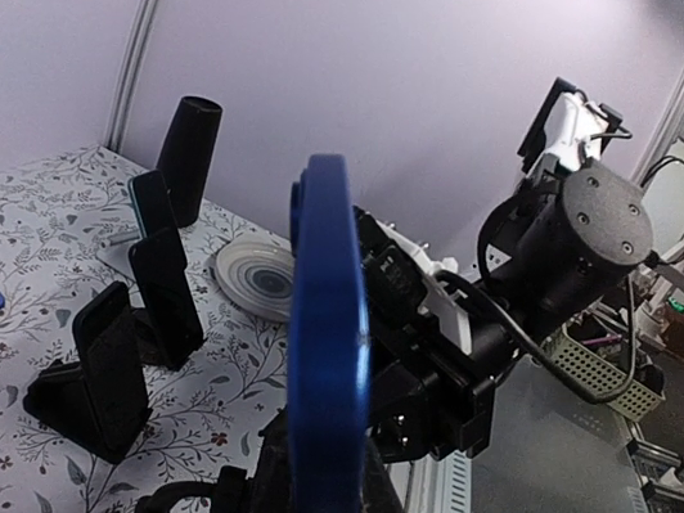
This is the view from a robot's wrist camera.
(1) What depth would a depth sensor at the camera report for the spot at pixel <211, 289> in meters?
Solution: By my estimate, the spot at pixel <211, 289> is 0.615m from the camera.
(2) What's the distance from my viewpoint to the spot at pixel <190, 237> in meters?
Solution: The spot at pixel <190, 237> lies at roughly 0.706m from the camera.
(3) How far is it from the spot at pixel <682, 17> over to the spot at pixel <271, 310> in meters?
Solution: The real-world distance between the spot at pixel <682, 17> and the spot at pixel <271, 310> is approximately 0.880m.
